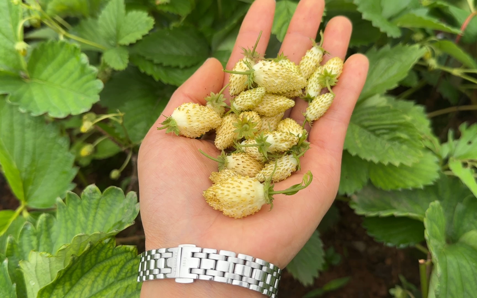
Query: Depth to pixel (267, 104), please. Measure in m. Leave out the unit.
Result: 0.222
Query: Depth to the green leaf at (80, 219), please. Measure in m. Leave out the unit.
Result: 0.201
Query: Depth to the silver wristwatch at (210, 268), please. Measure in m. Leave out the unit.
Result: 0.171
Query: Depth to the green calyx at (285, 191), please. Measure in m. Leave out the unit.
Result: 0.177
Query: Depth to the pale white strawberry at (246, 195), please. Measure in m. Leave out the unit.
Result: 0.177
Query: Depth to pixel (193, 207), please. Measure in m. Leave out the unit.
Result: 0.185
